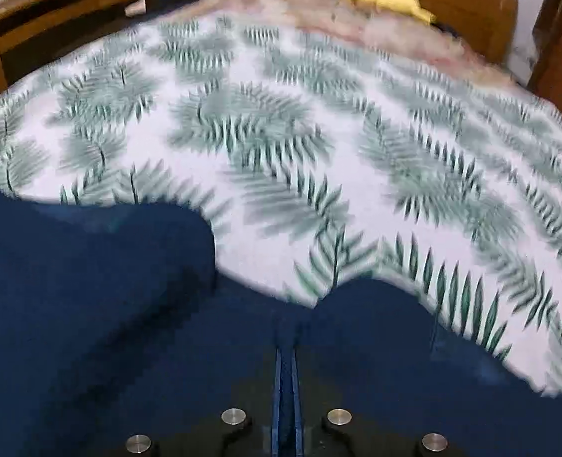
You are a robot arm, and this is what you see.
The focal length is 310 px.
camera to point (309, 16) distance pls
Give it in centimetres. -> Approx. 91.5 centimetres.
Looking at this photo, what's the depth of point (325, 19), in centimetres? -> Approx. 93.8 centimetres.
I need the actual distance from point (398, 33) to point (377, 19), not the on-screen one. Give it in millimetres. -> Approx. 137 millimetres.
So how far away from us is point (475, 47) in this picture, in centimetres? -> Approx. 115.6 centimetres.
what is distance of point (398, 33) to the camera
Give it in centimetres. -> Approx. 95.3 centimetres.
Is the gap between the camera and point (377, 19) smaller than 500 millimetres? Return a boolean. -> False
